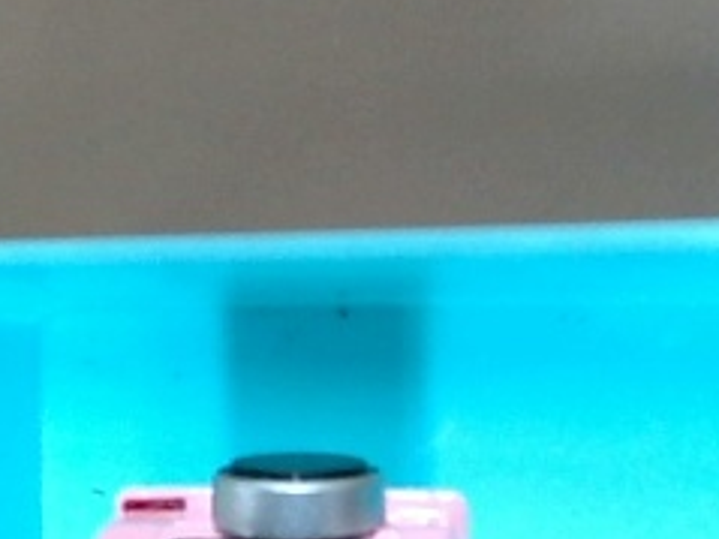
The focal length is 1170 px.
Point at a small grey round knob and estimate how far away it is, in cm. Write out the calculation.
Position in the image: (290, 498)
Endpoints: (215, 498), (383, 498)
Apparent size = 383 - 215 = 168 px
Physical size ≈ 2.2 cm
Distance from the camera = focal length × physical size / apparent size = 1170 × 2.2 / 168 = 15.3 cm
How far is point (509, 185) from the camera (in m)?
0.295
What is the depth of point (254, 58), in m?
0.311
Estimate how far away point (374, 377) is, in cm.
30.5
